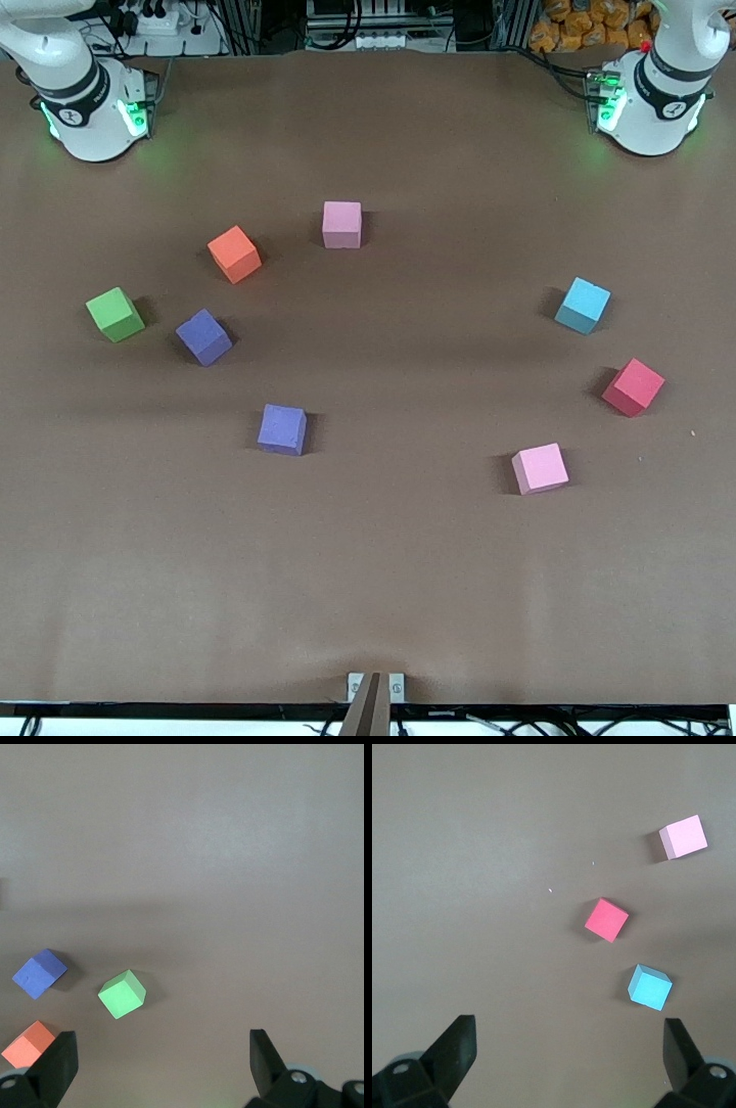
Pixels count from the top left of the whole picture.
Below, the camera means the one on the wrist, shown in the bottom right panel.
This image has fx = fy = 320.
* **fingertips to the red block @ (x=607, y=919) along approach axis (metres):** 0.42
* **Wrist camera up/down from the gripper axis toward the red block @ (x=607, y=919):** up
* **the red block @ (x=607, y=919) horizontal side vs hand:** right
